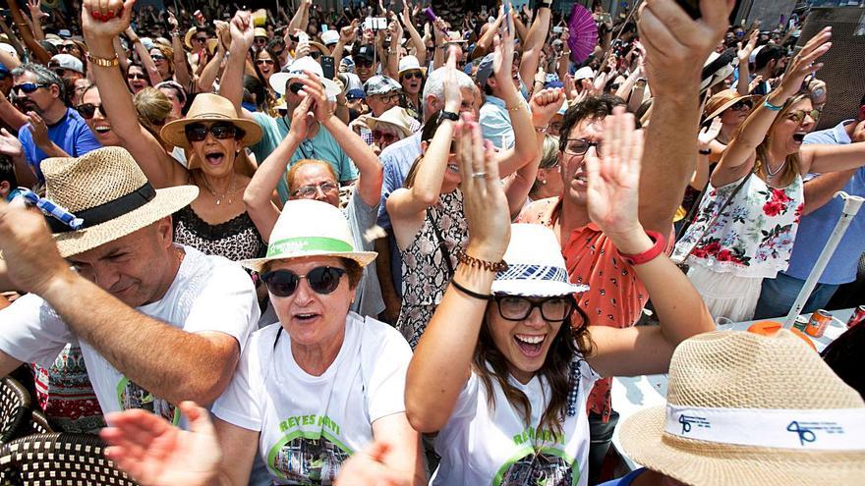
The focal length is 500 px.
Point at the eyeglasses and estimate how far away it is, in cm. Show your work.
Position in the image: (313, 278)
Opposite edges: (264, 283), (345, 273)
Size in the image = sqrt((345 - 264)^2 + (283 - 273)^2) = 82 px
Real size: about 14.3 cm
Distance = focal length * real size / size in the image = 500 * 14.3 / 82 = 87.2 cm
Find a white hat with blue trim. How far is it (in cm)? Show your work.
Position in the image: (534, 265)
Opposite edges: (510, 227), (557, 295)
Size in the image = sqrt((557 - 510)^2 + (295 - 227)^2) = 83 px
Real size: about 14.2 cm
Distance = focal length * real size / size in the image = 500 * 14.2 / 83 = 85.5 cm
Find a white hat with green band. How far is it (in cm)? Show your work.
Position in the image: (311, 235)
Opposite edges: (240, 262), (377, 253)
Size in the image = sqrt((377 - 240)^2 + (262 - 253)^2) = 137 px
Real size: about 25.3 cm
Distance = focal length * real size / size in the image = 500 * 25.3 / 137 = 92.3 cm
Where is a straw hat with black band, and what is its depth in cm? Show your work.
Position in the image: (106, 197)
Opposite edges: (45, 197), (197, 195)
Size in the image = sqrt((197 - 45)^2 + (197 - 195)^2) = 152 px
Real size: about 26.5 cm
Distance = focal length * real size / size in the image = 500 * 26.5 / 152 = 87.2 cm
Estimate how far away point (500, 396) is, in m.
0.858
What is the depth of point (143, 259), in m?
0.885
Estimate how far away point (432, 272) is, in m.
1.302
